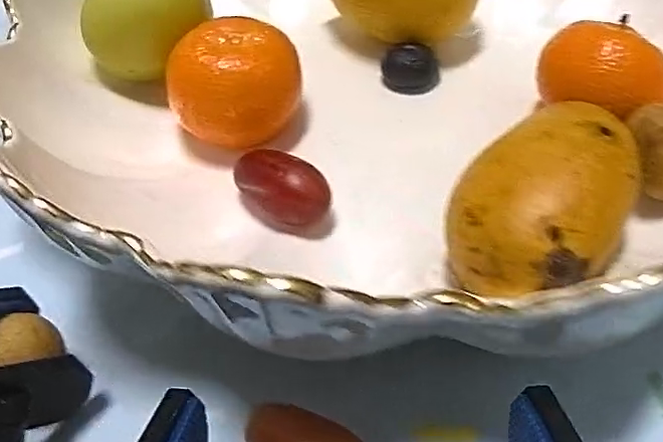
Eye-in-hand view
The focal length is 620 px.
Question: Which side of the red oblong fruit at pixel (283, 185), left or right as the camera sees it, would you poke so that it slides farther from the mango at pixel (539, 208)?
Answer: right

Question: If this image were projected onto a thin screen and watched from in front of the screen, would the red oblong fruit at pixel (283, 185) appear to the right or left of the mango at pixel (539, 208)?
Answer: left

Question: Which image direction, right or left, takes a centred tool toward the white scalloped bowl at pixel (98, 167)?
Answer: left

